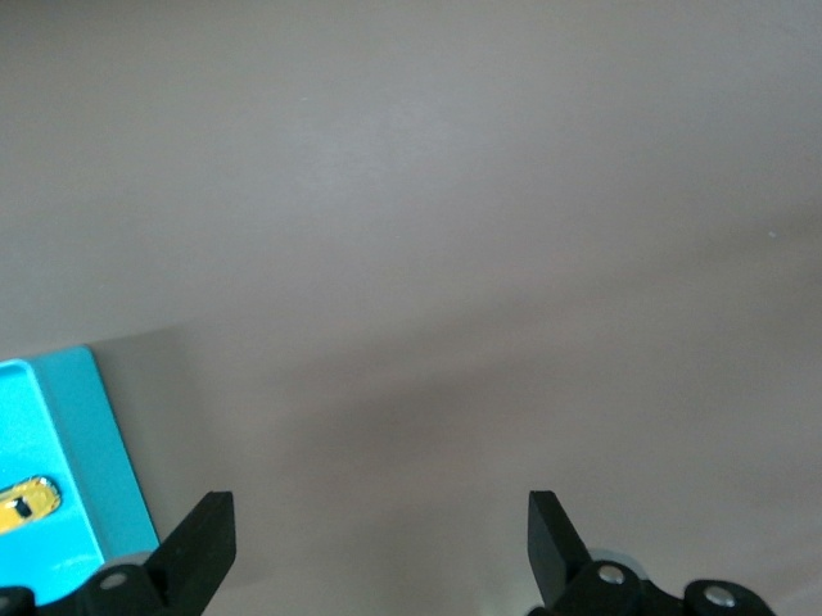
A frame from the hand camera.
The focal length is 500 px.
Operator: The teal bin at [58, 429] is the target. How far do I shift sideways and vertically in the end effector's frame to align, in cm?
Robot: Left: 32.5 centimeters and down: 7.2 centimeters.
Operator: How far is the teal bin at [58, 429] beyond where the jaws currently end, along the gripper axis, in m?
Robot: About 0.293 meters.
